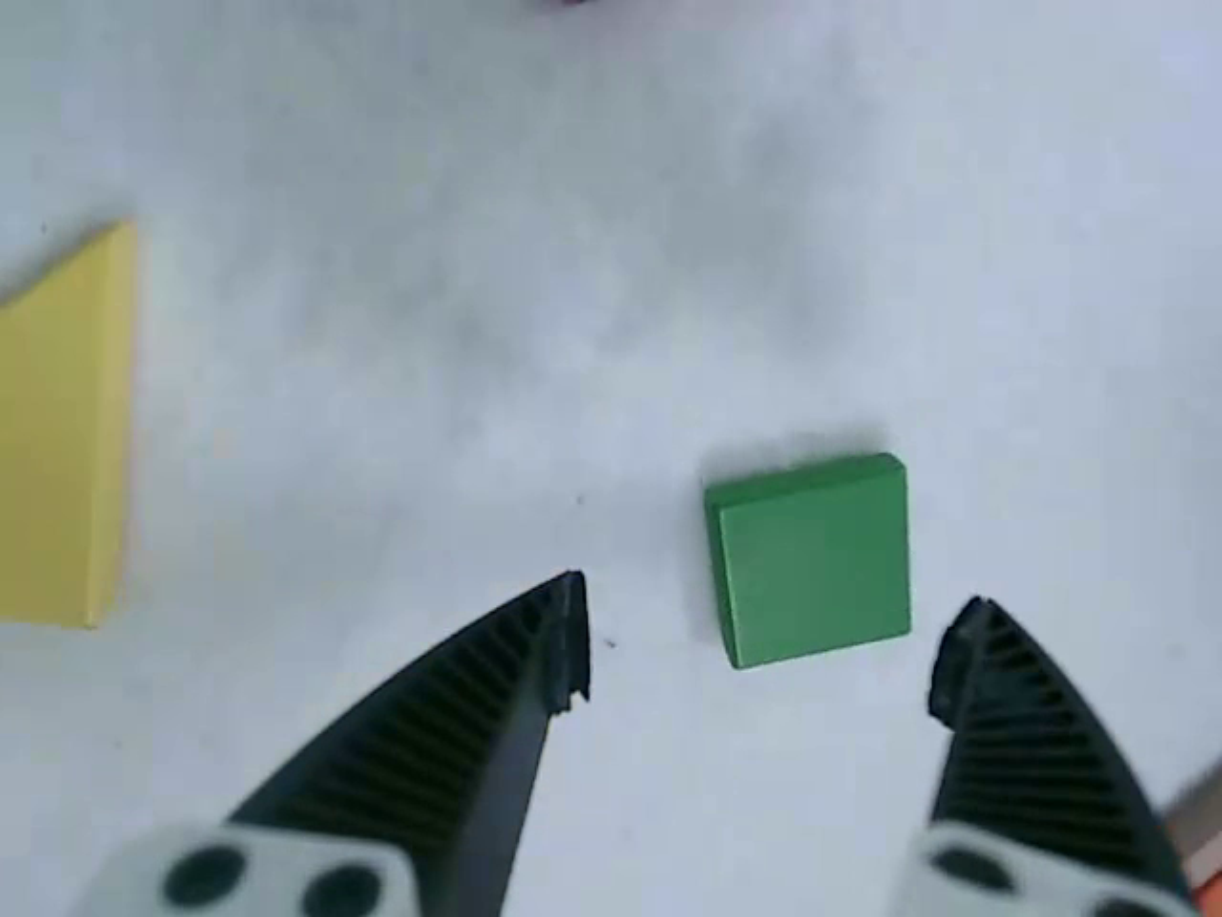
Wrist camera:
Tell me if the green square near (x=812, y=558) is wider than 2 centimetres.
Yes.
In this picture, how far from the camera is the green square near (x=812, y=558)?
17.4 centimetres.
